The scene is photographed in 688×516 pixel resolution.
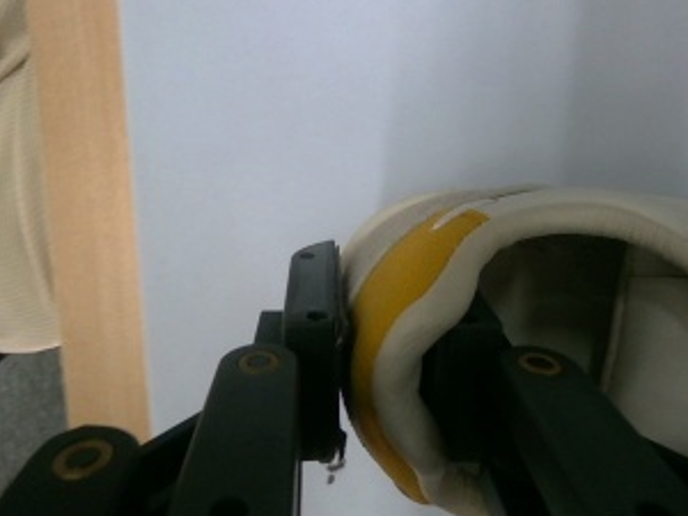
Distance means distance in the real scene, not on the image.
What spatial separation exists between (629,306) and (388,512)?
0.122 meters

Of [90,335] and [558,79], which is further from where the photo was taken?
[90,335]

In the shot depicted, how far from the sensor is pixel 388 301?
0.082 metres

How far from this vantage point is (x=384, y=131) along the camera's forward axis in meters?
0.152

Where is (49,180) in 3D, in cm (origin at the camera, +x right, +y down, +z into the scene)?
(-11.1, -2.9, 18.2)

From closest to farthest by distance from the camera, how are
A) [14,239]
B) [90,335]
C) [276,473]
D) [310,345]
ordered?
[276,473]
[310,345]
[90,335]
[14,239]

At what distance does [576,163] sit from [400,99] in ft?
0.183

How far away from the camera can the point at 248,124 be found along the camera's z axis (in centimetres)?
15.3

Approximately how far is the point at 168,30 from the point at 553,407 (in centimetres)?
14.5

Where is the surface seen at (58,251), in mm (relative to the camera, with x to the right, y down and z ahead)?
(-111, -3, 187)

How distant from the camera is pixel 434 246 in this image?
0.276 ft

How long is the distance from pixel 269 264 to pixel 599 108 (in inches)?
4.30

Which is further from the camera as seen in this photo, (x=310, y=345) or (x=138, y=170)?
(x=138, y=170)

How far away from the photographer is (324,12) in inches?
5.73

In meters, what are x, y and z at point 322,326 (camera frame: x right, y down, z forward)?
(-0.003, 0.011, 0.077)

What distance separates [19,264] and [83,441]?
21.8 centimetres

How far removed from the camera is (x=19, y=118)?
0.222 m

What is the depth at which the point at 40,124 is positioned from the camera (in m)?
0.178

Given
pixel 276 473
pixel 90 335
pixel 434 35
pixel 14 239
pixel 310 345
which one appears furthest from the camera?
pixel 14 239

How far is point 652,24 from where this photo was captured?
142 mm

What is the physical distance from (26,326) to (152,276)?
0.149m

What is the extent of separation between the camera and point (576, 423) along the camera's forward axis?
0.203 ft

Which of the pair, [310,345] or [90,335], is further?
[90,335]
